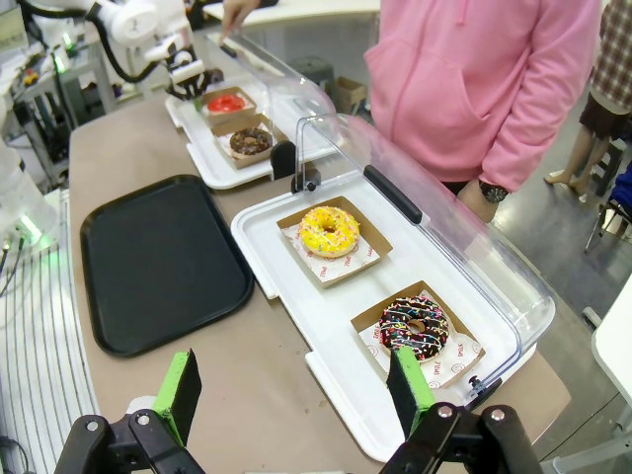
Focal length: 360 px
Operator: What's the depth to pixel column 230, row 216 (cm)?
Robot: approx. 62.3 centimeters
Operator: camera-to-pixel column 47, row 280 minus camera-to-pixel column 401, row 441 (cm)?
Robot: approx. 29.0 centimeters
Operator: i need the depth for pixel column 53, row 255
In cm, please.
Robot: approx. 72.0 centimeters
Operator: In terms of distance to the camera, which is greater: pixel column 506, row 189 or pixel column 594, row 104?
Robot: pixel column 594, row 104
